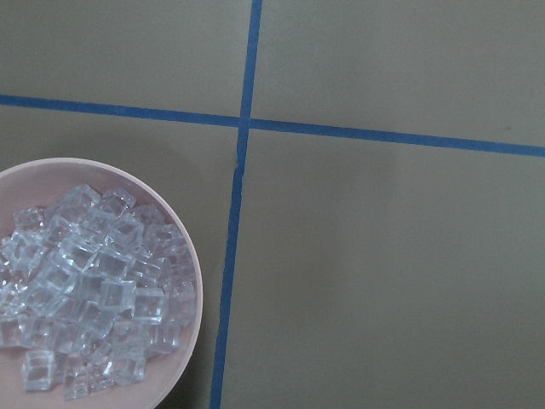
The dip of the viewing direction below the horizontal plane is 86°.
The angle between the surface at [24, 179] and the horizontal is 76°.
